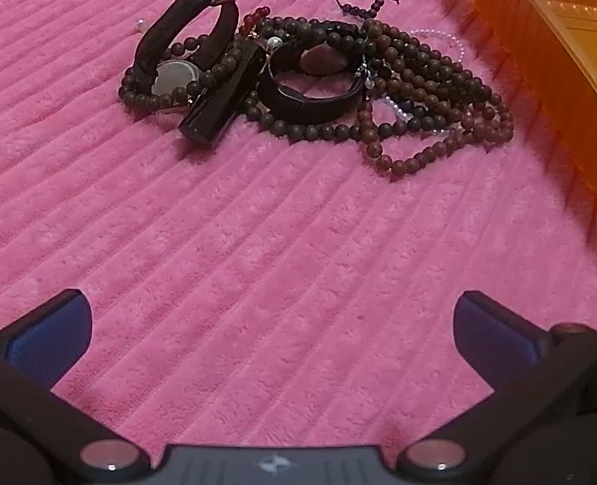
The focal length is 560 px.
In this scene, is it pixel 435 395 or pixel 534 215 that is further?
pixel 534 215

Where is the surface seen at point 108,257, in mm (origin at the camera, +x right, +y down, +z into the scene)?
(-76, 7, 216)

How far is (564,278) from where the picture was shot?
243mm

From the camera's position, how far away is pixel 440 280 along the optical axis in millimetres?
233

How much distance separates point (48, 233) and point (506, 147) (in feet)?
0.767

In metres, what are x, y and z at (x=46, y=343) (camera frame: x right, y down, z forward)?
(-0.056, 0.024, 0.117)

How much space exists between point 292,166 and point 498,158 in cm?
11.2

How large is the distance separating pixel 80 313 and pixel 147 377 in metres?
0.062

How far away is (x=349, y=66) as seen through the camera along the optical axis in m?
0.295

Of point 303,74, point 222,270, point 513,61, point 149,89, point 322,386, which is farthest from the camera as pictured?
point 513,61

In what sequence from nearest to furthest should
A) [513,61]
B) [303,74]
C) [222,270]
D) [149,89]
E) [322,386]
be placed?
[322,386]
[222,270]
[149,89]
[303,74]
[513,61]

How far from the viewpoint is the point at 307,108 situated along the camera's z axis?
26.5 cm

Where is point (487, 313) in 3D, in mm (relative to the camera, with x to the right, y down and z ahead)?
(44, 17, 125)

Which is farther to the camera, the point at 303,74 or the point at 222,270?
the point at 303,74

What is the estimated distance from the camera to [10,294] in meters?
0.195

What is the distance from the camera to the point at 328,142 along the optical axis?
0.890 ft

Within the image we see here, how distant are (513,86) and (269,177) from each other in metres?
0.175

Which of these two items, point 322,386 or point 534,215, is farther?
point 534,215

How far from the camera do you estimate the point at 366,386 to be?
20.3 centimetres

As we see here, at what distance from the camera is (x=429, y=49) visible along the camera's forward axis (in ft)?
1.024

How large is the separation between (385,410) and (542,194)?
0.147 meters

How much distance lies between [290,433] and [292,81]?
18.6 centimetres

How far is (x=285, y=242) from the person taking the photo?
234 millimetres
